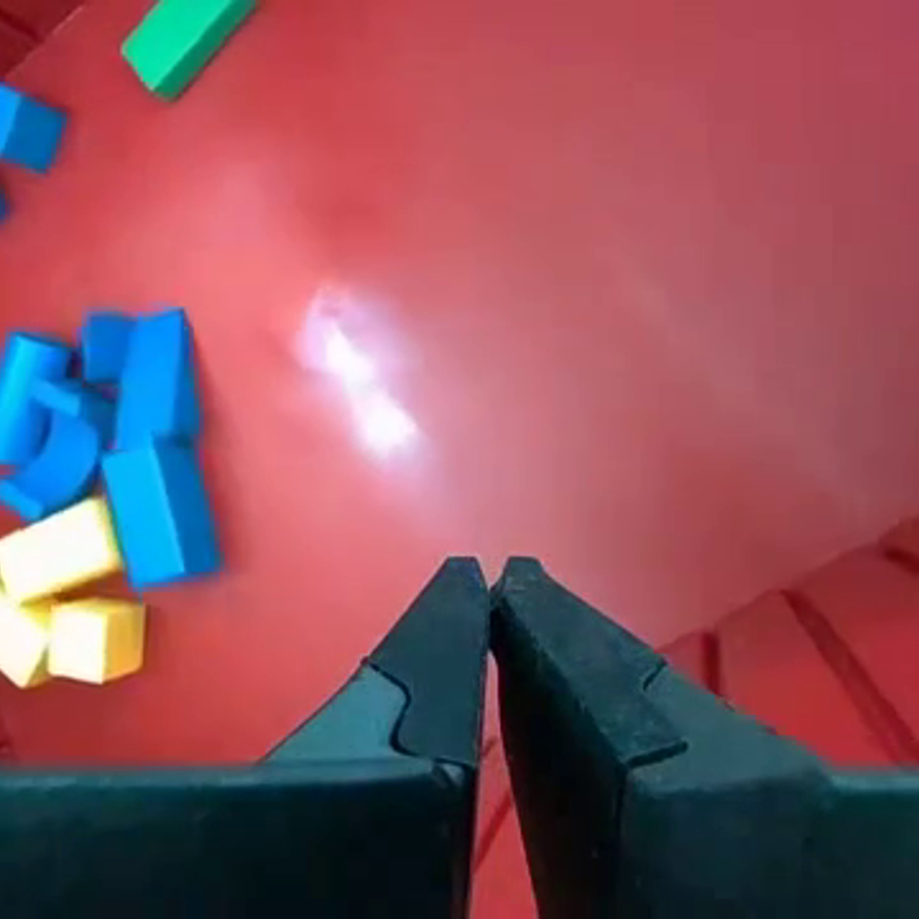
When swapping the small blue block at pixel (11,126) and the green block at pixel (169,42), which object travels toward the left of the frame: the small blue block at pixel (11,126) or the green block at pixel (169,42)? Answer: the green block
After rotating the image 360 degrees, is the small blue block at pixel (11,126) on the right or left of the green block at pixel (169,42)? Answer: left
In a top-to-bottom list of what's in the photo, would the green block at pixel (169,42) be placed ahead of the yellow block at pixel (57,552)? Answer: yes
